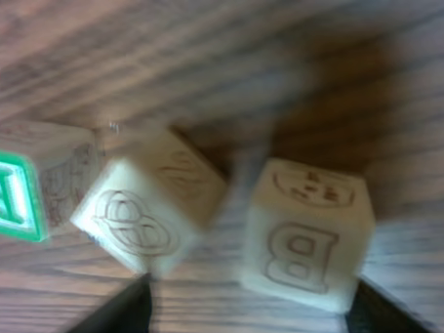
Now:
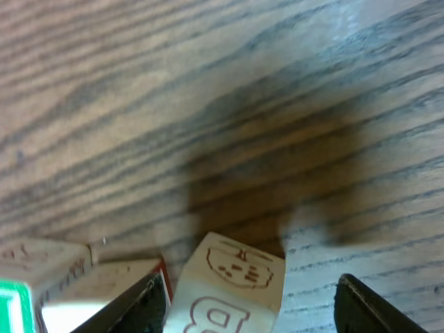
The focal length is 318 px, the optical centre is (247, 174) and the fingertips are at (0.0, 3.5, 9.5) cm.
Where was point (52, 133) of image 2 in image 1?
out of view
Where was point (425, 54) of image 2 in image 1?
out of view
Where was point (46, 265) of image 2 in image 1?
[48, 142]
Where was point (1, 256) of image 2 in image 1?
out of view
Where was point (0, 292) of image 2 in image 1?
[0, 167]
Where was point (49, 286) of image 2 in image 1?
[54, 166]
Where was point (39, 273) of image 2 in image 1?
[42, 150]
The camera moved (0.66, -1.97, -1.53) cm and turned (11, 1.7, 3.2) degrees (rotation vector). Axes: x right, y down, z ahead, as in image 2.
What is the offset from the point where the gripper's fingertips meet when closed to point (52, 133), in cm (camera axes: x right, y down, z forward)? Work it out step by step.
In image 1: out of view, so can't triangulate
Depth ~ 12.2 cm
Right of the camera = (x - centre x) * depth / focal length = (52 - 247) * 12.2 / 318 = -7.5 cm
Down from the camera = (y - centre y) * depth / focal length = (133 - 174) * 12.2 / 318 = -1.6 cm
Offset = (right, down, depth) - fingertips = (-7.5, -1.6, 12.2) - (0.0, 3.5, 9.5) = (-7.5, -5.1, 2.7) cm
Would closing now pinch that exact spot? no
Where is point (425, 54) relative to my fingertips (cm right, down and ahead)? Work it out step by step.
In image 1: out of view, so can't triangulate
Depth ~ 9.4 cm
Right of the camera = (x - centre x) * depth / focal length = (425 - 247) * 9.4 / 318 = 5.3 cm
Down from the camera = (y - centre y) * depth / focal length = (54 - 174) * 9.4 / 318 = -3.5 cm
Offset = (right, down, depth) - fingertips = (5.3, -3.5, 9.4) - (0.0, 3.5, 9.5) = (5.3, -7.0, -0.1) cm
Would closing now pinch that exact spot? no
